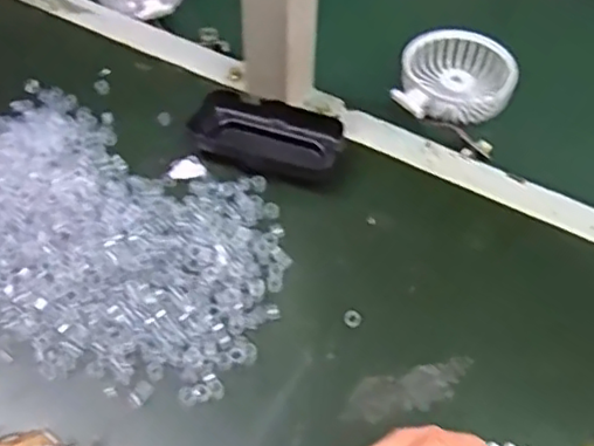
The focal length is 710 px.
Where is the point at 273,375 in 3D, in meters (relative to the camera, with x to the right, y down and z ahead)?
(-0.014, 0.090, 0.426)

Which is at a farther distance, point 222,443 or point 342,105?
point 342,105

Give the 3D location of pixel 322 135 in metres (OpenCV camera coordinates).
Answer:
(0.018, -0.065, 0.520)

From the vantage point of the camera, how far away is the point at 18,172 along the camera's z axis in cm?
49.5

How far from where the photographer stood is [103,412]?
1.349 feet

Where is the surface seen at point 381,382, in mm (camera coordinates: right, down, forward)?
(50, 93, 426)

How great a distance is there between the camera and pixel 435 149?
54.8 centimetres

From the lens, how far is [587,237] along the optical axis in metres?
0.493

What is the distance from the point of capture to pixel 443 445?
332 millimetres

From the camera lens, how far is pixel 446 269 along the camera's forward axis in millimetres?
475

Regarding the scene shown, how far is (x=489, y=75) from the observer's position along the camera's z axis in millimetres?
587

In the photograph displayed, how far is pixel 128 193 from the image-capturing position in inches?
19.48

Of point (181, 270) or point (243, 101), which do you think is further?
point (243, 101)

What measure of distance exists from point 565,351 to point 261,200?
21.8 centimetres

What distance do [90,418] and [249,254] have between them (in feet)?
0.454

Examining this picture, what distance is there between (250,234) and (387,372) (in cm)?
12.6

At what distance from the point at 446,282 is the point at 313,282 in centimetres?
8.7

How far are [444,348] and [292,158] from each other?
0.554 ft

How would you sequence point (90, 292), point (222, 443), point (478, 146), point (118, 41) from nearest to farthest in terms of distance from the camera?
point (222, 443), point (90, 292), point (478, 146), point (118, 41)

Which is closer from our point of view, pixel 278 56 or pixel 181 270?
pixel 181 270

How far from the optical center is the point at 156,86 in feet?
1.889

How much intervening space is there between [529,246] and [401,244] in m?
0.086

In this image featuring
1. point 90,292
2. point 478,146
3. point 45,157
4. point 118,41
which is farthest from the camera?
point 118,41
